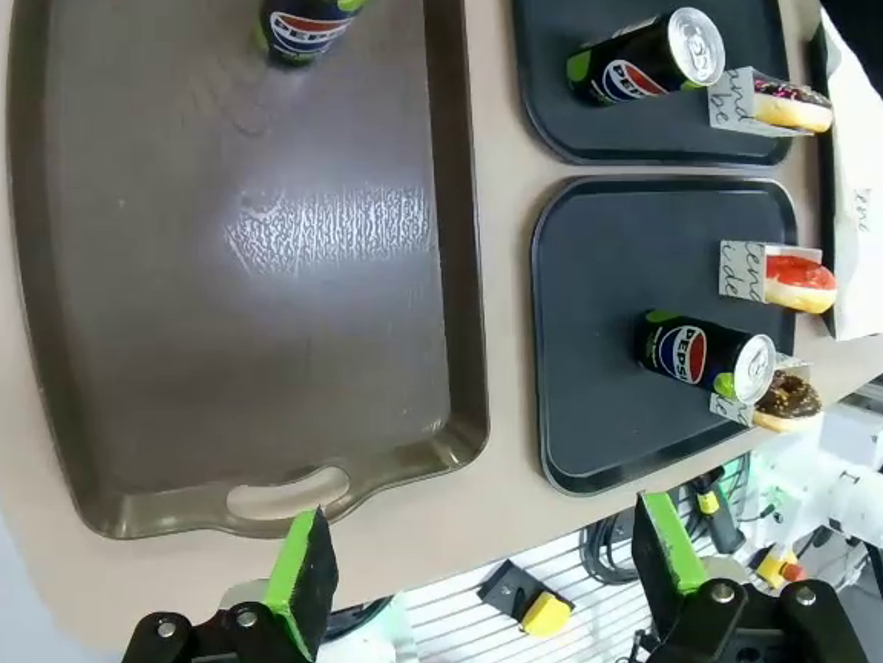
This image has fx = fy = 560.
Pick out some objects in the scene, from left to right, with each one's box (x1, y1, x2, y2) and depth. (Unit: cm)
black pepsi can: [566, 8, 725, 106]; 28.1 cm
black pepsi can: [636, 310, 777, 405]; 35.5 cm

